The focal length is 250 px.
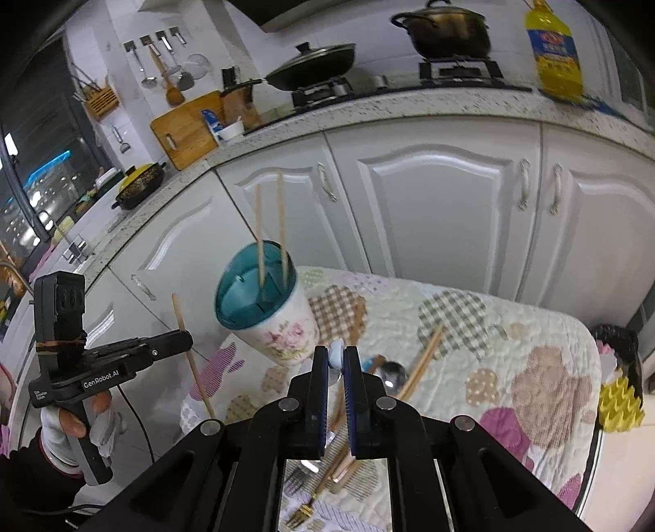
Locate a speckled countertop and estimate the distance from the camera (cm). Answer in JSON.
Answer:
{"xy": [409, 110], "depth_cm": 33.5}

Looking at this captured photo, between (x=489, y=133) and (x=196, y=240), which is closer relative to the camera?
(x=489, y=133)

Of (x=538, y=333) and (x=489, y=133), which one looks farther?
(x=489, y=133)

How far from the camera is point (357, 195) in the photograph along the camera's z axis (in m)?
0.573

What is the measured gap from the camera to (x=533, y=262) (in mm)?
445

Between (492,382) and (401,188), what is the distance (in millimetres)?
424

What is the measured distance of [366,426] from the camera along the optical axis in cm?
7.1

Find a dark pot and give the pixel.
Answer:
[443, 32]

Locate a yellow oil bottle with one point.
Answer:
[556, 53]

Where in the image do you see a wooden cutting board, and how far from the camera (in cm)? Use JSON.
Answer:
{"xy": [186, 133], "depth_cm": 79.4}

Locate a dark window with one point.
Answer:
[44, 172]

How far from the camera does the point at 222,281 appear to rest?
329 millimetres

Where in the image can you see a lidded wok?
(315, 68)

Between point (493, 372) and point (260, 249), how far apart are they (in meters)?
0.336

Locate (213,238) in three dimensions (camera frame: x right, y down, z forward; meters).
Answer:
(-0.397, -0.175, 0.779)

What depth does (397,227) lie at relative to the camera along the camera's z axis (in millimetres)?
591

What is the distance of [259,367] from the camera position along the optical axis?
1.204 feet

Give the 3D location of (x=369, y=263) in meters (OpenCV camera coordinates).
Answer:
(0.118, -0.080, 0.747)

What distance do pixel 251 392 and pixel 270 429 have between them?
31.1 centimetres

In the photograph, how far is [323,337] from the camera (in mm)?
372

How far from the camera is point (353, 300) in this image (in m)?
0.397

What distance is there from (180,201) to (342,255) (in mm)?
543

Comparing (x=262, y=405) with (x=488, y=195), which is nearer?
(x=262, y=405)
